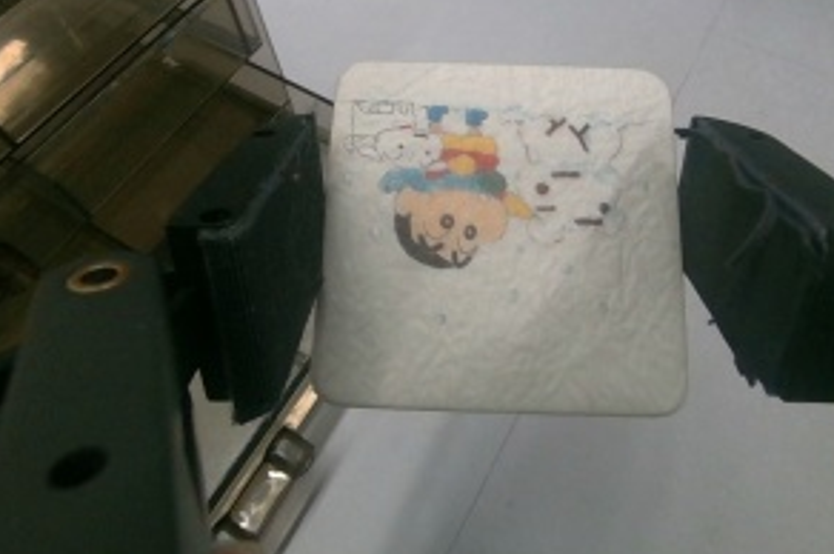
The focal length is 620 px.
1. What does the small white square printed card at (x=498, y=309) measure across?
5.0 cm.
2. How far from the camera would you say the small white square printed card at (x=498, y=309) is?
8.7 cm.
